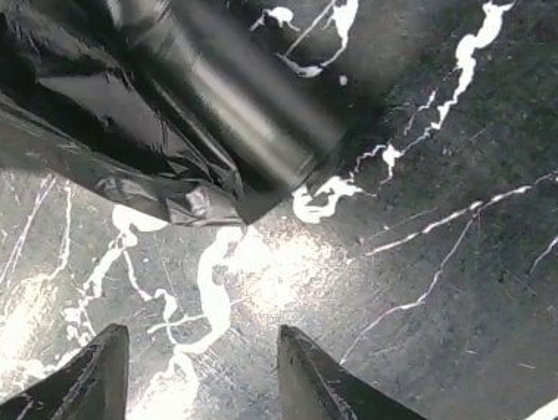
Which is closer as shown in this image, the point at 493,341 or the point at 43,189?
the point at 493,341

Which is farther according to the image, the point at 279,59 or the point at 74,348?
the point at 74,348

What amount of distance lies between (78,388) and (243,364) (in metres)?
0.139

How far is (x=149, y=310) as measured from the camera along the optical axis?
23.4 centimetres

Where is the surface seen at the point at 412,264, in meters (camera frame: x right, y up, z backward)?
(0.045, -0.019, -0.201)

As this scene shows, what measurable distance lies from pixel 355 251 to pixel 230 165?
0.053m

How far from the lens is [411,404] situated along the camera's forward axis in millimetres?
214

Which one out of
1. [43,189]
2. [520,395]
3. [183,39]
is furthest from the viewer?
[43,189]

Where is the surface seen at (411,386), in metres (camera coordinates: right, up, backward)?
(0.048, -0.065, -0.212)

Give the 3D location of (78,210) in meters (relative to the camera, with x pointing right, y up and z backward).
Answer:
(-0.082, 0.000, -0.230)

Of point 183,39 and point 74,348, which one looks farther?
point 74,348

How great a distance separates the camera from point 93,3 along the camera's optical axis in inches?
7.46

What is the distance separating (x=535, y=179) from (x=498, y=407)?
3.20 inches

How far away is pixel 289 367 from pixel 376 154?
3.56 inches

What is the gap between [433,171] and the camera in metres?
0.192

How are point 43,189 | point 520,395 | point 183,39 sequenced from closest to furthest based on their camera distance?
point 183,39 < point 520,395 < point 43,189

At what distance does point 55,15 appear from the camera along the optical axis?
0.200m

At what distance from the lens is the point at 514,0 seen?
17.5 cm

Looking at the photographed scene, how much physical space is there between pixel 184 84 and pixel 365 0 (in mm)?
60

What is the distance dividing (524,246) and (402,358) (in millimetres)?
57

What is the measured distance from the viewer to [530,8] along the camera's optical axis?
0.175 meters

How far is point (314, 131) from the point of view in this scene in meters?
0.185

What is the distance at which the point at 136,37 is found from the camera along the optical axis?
0.607ft
